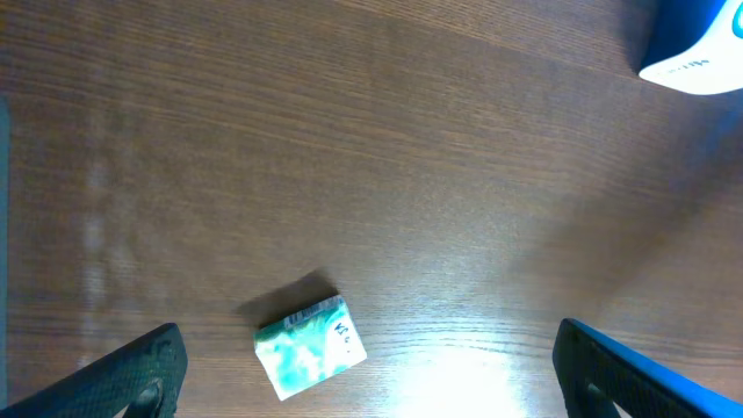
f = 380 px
The arm brings its fingertips to the green tissue pack by translating the gripper 4.7 centimeters to the left, 14.3 centimeters down and 13.8 centimeters forward.
